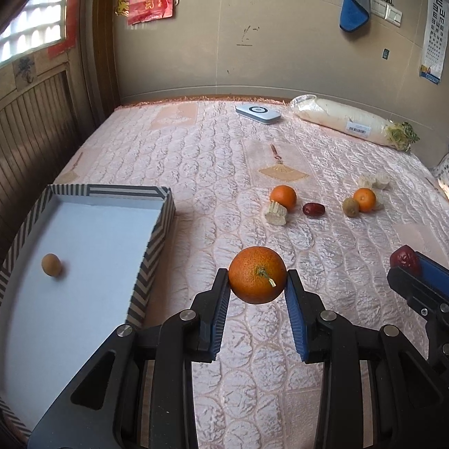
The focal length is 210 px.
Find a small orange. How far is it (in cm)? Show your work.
Position in the image: (258, 273)
Edge pixels: (228, 275), (286, 275)
Apparent size = 286 - 228 = 58 px
Real size ≈ 3.1 cm
Distance = focal length * real size / apparent size = 210 * 3.1 / 58 = 11.2 cm
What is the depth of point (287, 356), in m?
0.157
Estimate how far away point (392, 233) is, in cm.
26.0
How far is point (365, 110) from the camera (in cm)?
74.9
